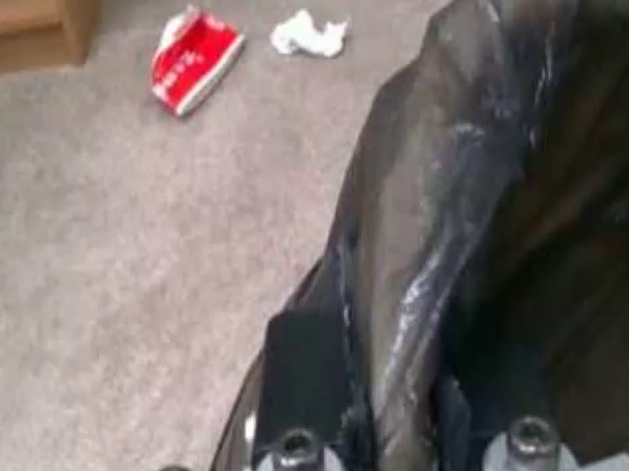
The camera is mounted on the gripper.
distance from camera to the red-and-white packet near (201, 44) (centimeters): 95.7
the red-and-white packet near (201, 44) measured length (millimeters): 146
